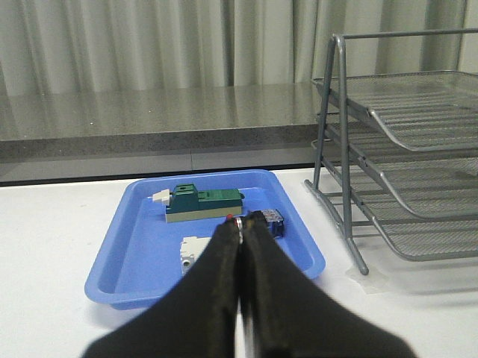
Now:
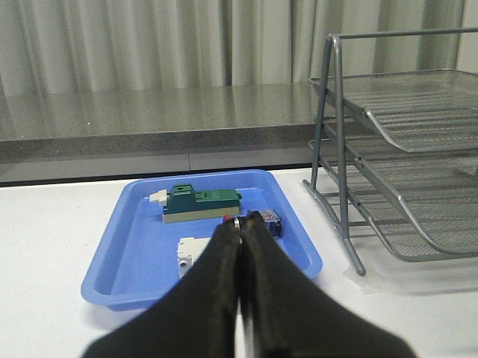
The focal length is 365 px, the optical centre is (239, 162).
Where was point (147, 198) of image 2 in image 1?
[150, 198]
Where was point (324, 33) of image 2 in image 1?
[326, 33]
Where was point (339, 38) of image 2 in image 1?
[343, 38]
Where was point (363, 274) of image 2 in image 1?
[366, 273]
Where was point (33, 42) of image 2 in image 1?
[35, 42]
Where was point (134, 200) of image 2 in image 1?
[136, 199]
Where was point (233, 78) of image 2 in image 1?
[235, 78]
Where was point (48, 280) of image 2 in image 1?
[51, 279]
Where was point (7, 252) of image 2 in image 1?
[10, 251]
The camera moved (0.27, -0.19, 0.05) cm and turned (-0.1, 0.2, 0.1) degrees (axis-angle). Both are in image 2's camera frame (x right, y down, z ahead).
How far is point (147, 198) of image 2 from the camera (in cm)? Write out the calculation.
Same point in image 1: (150, 198)
Lens distortion: small
Corrected for the turn = (150, 198) rotated by (0.1, -0.2, -0.1) degrees = (149, 198)
Shift in x = 149 − 147 = 2 px, too small to triangulate
Depth by eye ≈ 64.9 cm
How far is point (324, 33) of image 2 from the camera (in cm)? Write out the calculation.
Same point in image 1: (326, 33)
Lens distortion: small
Corrected for the turn = (326, 33) rotated by (0.1, -0.2, -0.1) degrees = (324, 32)
Shift in y = 32 − 33 = -1 px, too small to triangulate
Depth by eye ≈ 125.5 cm
